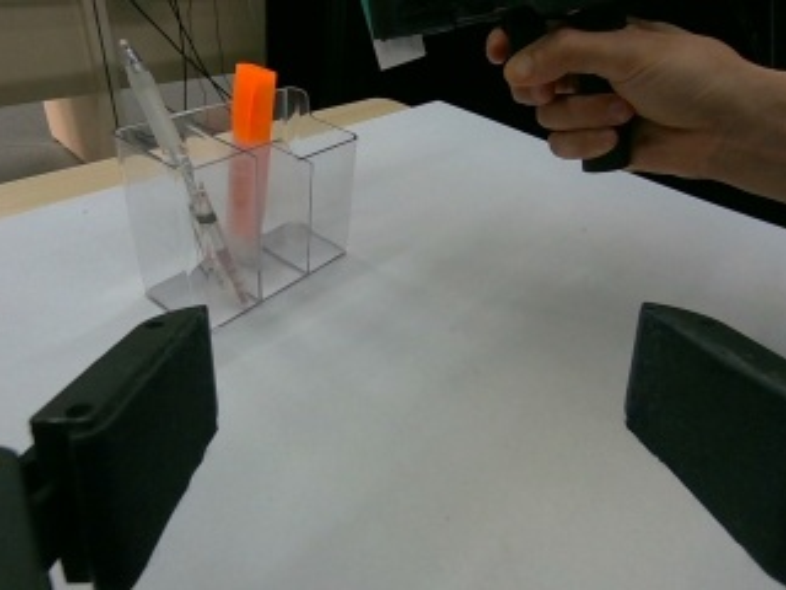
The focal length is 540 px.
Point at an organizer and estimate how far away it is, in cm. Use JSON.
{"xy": [278, 183], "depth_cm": 28.9}
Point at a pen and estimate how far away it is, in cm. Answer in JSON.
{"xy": [217, 254], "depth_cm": 27.7}
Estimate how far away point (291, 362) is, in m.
0.29
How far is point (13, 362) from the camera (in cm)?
26.8
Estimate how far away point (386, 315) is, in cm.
33.1
